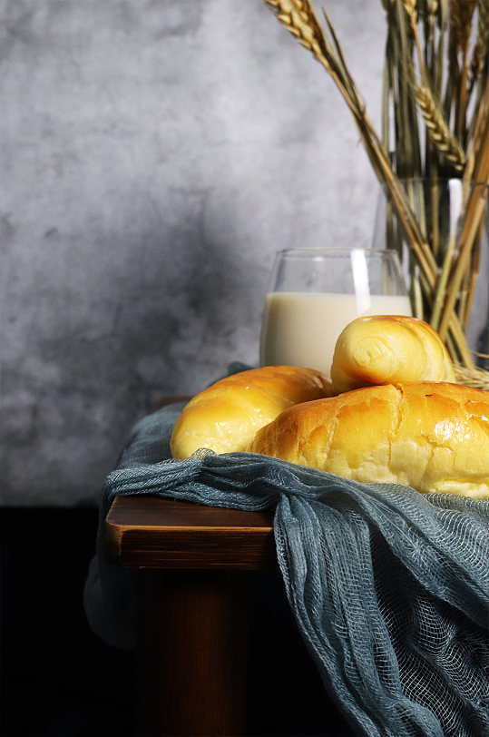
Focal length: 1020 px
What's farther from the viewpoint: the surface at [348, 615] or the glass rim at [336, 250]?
The glass rim at [336, 250] is farther.
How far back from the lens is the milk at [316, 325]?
62.7 cm or so.
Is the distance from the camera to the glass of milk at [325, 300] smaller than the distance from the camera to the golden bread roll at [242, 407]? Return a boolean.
false
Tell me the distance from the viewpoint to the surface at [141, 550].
Roughly 43.7 cm.
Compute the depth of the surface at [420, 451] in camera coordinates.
The depth is 46.2 cm.
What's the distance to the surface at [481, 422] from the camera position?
I'd estimate 46.3 cm.
